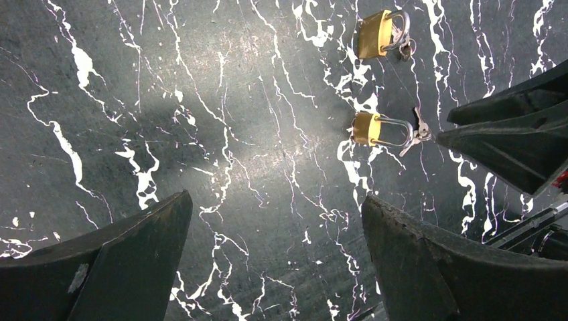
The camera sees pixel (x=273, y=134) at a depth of 10 inches.
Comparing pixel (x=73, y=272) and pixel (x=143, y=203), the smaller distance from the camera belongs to pixel (x=73, y=272).
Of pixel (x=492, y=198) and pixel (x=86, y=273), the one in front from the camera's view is pixel (x=86, y=273).
